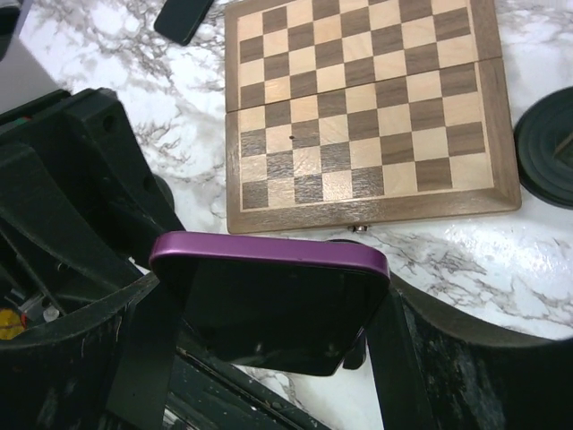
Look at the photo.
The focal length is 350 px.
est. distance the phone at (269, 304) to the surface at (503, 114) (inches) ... 12.0
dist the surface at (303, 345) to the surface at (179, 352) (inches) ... 13.0
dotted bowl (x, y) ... dotted bowl not found
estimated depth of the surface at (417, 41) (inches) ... 13.8
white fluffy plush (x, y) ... not visible
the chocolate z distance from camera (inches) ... no chocolate in view
